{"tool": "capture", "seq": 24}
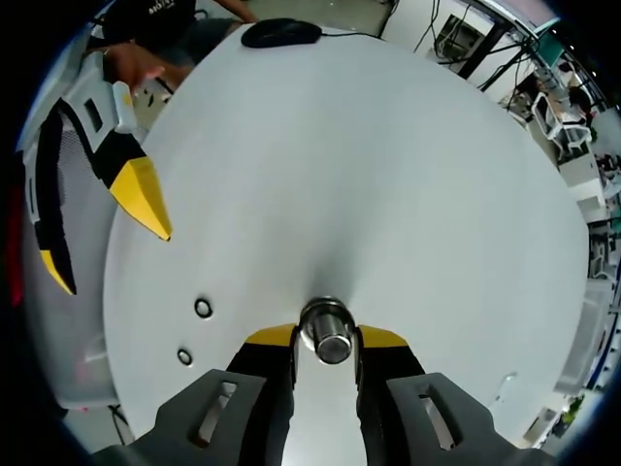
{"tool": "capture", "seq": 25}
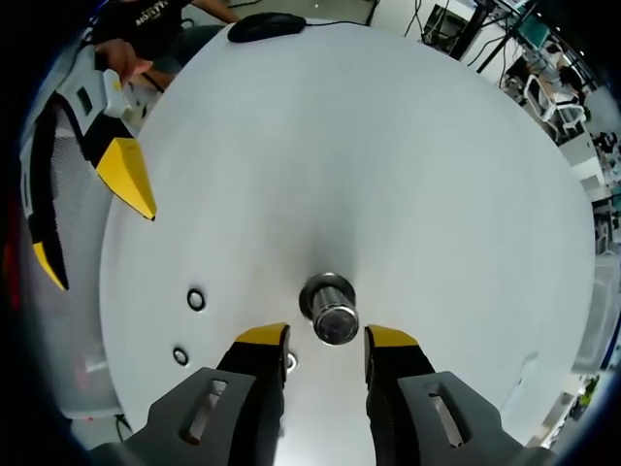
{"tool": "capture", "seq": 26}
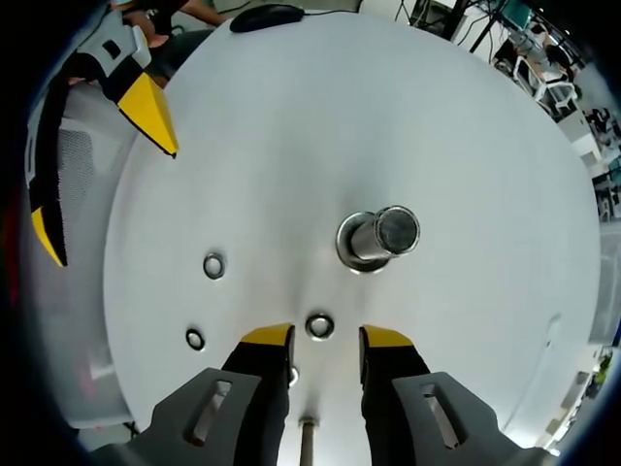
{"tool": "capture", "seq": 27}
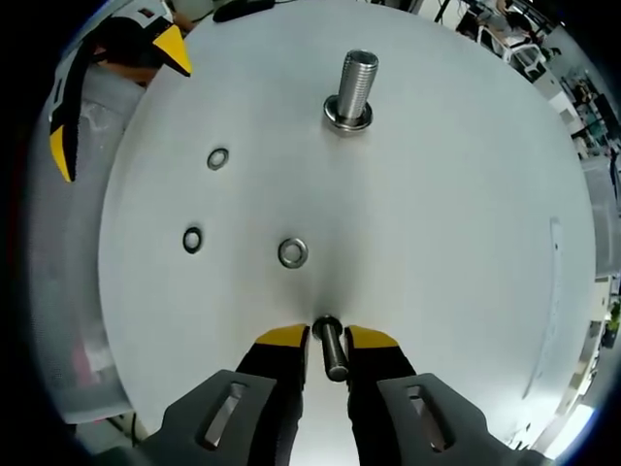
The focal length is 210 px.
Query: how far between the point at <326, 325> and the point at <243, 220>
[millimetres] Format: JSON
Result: {"answer_mm": 86}
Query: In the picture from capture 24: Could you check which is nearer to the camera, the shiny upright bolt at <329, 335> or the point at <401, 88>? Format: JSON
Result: {"answer": "shiny upright bolt at <329, 335>"}
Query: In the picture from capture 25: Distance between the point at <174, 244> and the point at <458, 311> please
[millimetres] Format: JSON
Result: {"answer_mm": 245}
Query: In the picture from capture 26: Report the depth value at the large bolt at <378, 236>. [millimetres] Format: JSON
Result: {"answer_mm": 68}
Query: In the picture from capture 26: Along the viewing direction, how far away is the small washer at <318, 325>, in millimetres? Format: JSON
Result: {"answer_mm": 125}
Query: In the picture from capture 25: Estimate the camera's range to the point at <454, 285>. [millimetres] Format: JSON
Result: {"answer_mm": 140}
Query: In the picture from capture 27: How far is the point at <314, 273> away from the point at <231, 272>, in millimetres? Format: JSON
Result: {"answer_mm": 55}
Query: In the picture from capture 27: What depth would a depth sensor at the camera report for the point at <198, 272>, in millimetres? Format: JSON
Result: {"answer_mm": 126}
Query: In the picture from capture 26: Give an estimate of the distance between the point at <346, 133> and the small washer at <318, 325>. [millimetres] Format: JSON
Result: {"answer_mm": 138}
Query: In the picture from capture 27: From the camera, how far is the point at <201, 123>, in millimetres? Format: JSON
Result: {"answer_mm": 140}
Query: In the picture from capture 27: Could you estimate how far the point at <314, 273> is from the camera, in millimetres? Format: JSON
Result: {"answer_mm": 128}
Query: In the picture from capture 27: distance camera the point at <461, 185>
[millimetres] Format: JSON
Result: {"answer_mm": 139}
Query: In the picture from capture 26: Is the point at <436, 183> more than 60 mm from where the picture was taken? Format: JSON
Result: {"answer": true}
